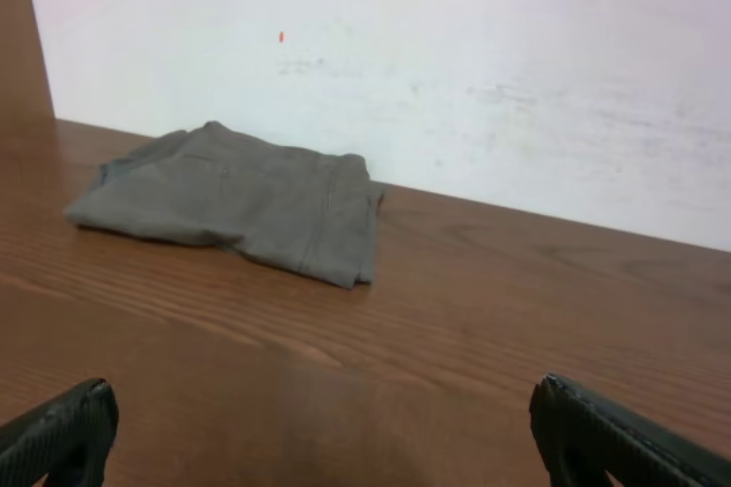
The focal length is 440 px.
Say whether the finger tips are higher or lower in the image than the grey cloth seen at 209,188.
Lower

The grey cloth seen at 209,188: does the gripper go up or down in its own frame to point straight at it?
Down

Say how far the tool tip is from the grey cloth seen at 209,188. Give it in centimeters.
Approx. 43.0 cm

